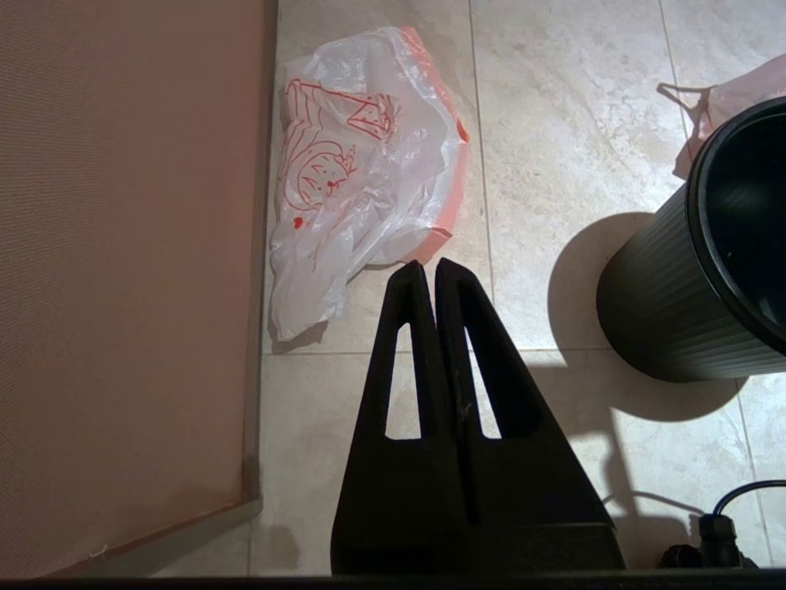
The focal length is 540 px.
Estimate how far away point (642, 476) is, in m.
0.65
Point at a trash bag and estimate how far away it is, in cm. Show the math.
Pixel: (377, 140)
Endpoints: (277, 178), (462, 194)
Size in pixels = √((462 − 277)² + (194 − 178)²) = 186 px
Real size ≈ 23.9 cm
Distance = focal length × real size ÷ size in pixels = 540 × 23.9 ÷ 186 = 69.4 cm
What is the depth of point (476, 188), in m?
0.74
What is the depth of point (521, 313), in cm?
69.7
